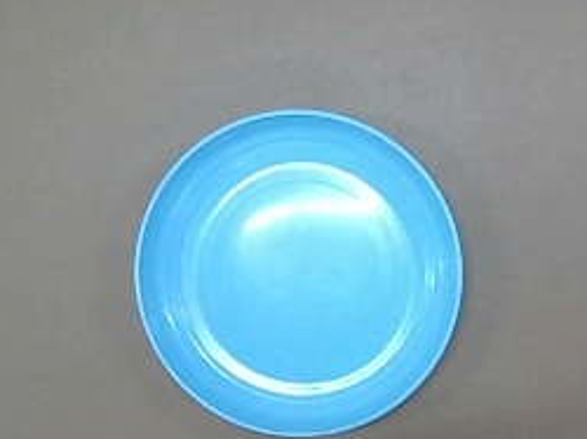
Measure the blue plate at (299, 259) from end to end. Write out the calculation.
Actual size ≈ 19.7 cm
Edge pixels: (135, 273), (461, 273)
Size in pixels = 461 - 135 = 326 px
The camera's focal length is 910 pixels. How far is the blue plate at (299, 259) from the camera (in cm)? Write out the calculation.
Distance from the camera = focal length · actual size / size in pixels = 910 · 19.7 / 326 = 55.0 cm
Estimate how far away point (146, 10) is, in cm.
55.6
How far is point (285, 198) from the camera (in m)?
0.560
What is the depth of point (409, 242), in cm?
56.2
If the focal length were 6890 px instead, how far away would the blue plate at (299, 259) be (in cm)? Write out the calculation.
Distance from the camera = focal length · actual size / size in pixels = 6890 · 19.7 / 326 = 416.4 cm
